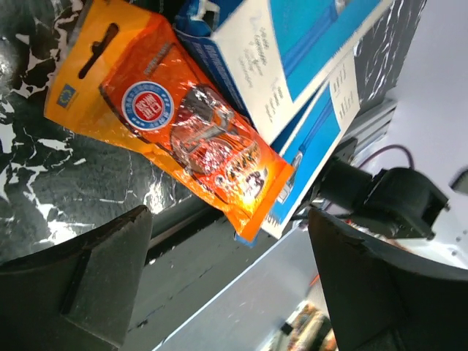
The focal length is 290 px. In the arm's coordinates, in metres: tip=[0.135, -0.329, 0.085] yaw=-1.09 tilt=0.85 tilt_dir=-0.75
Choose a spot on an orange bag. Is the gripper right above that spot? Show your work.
Orange bag: at (129, 89)
Where the gripper would land: (167, 173)
Gap right in the image ≈ -0.015 m
Gap up in the image ≈ 0.056 m
Image right, in the arm's axes = (cos(yaw), sin(yaw)) = (cos(-1.09), sin(-1.09)) = (0.462, -0.887)
Image up, in the arm's axes = (-sin(yaw), cos(yaw)) = (0.887, 0.462)
Move = gap right × image right + gap up × image up = -0.015 × (0.462, -0.887) + 0.056 × (0.887, 0.462) = (0.043, 0.039) m
Target = tip + move = (0.135, -0.329) + (0.043, 0.039) = (0.178, -0.290) m
Distance to move = √(0.043² + 0.039²) = 0.058 m
Lined up (within 0.02 m)? 0.058 ≥ 0.02, so no
